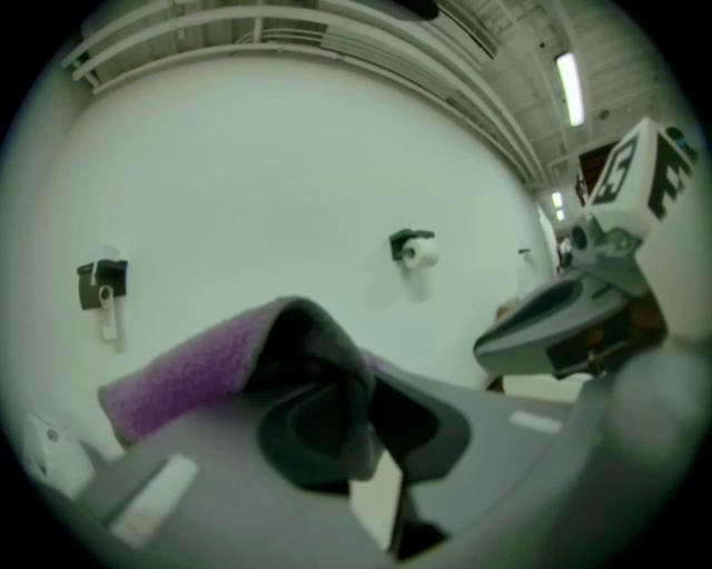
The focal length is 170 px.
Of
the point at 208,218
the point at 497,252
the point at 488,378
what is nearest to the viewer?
the point at 208,218

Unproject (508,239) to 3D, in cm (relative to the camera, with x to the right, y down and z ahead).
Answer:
(137.9, -41.7, 117.1)

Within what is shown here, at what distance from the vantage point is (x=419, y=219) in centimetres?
70.9

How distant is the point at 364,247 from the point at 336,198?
0.669 feet

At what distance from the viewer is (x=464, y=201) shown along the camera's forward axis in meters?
0.894

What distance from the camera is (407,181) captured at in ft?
2.308

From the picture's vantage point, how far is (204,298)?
377mm

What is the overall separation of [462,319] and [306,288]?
779 mm

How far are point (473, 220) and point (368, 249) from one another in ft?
2.730

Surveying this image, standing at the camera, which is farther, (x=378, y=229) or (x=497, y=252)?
(x=497, y=252)

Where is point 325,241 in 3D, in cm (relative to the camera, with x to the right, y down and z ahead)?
(-9.8, -14.4, 53.1)

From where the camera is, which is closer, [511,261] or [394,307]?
[394,307]

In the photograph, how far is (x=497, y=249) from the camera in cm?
103.2

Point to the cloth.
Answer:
[188,373]

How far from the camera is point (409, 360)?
632 mm

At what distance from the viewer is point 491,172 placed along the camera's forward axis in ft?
4.003

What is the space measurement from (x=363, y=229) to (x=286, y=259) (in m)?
0.289

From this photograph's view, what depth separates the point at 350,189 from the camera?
58.3 centimetres
